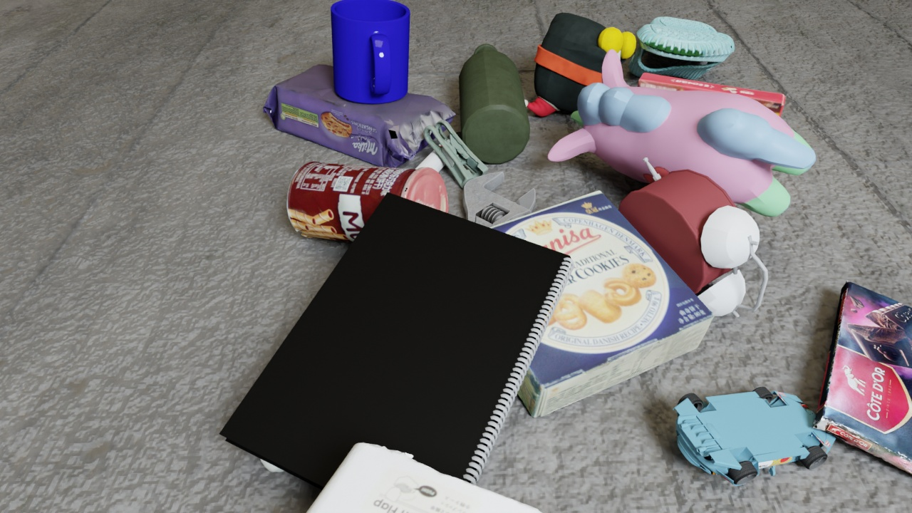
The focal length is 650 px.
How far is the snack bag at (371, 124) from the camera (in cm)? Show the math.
Edges: (268, 95), (426, 143)
Real size ≈ 18.3 cm
Apparent size = sqrt((426 - 268)^2 + (143 - 95)^2) = 165 px
Distance = focal length * real size / apparent size = 650 * 18.3 / 165 = 72.1 cm
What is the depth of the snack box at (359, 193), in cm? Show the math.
Edges: (287, 198), (448, 208)
Real size ≈ 13.8 cm
Apparent size = sqrt((448 - 287)^2 + (208 - 198)^2) = 161 px
Distance = focal length * real size / apparent size = 650 * 13.8 / 161 = 55.7 cm
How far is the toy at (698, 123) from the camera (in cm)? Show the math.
Edges: (580, 91), (808, 170)
Real size ≈ 20.7 cm
Apparent size = sqrt((808 - 580)^2 + (170 - 91)^2) = 241 px
Distance = focal length * real size / apparent size = 650 * 20.7 / 241 = 55.8 cm
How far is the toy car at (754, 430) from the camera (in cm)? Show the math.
Edges: (680, 451), (835, 438)
Real size ≈ 9.7 cm
Apparent size = sqrt((835 - 680)^2 + (451 - 438)^2) = 156 px
Distance = focal length * real size / apparent size = 650 * 9.7 / 156 = 40.4 cm
